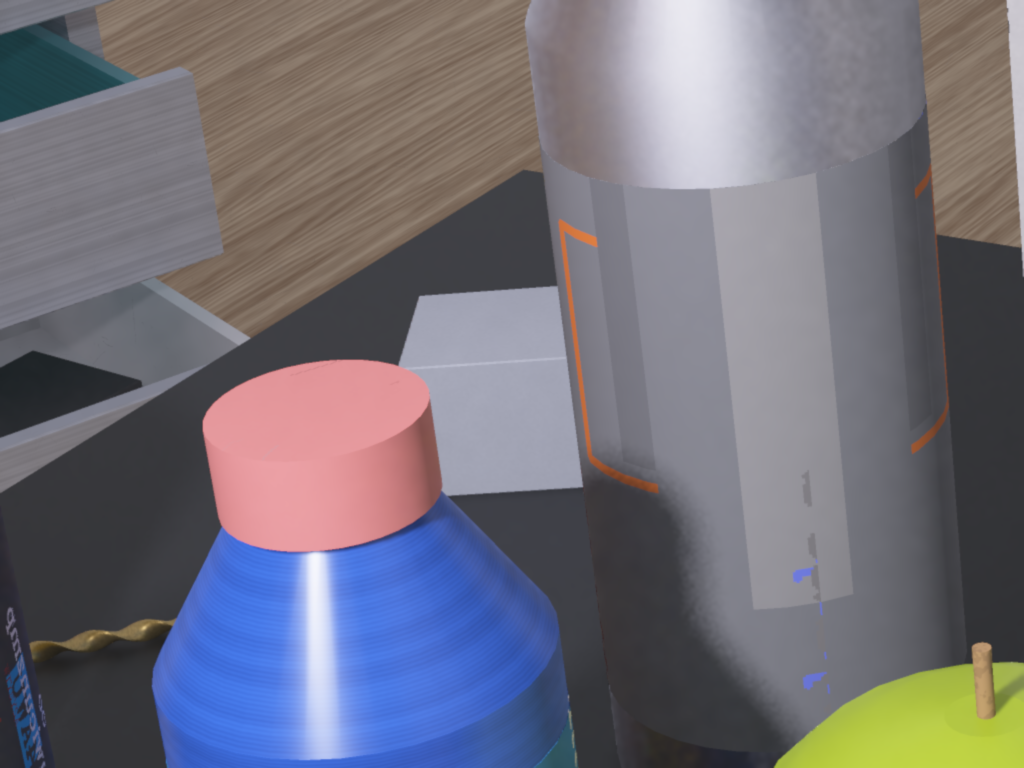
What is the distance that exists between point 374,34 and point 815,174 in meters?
2.459

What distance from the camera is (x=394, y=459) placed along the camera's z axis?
424mm

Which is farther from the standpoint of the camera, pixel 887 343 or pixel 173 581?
pixel 173 581

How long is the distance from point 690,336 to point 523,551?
0.471ft

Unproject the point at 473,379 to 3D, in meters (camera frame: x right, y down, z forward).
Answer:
(-0.008, -0.001, 0.658)

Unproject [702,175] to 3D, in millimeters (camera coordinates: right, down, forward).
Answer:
(29, -31, 497)

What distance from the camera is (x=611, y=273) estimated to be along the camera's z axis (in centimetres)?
51.2

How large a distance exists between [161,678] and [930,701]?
103 mm

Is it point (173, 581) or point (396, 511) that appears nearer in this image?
point (396, 511)

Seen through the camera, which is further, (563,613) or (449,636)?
(563,613)

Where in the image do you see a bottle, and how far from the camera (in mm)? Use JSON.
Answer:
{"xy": [353, 597], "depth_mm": 426}

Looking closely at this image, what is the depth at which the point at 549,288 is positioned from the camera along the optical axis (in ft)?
2.249

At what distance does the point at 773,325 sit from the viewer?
1.662 feet

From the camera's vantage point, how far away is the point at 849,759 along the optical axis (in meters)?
0.436

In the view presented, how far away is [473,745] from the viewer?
1.405 ft

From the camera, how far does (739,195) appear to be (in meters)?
0.497

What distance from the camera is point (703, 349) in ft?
1.672
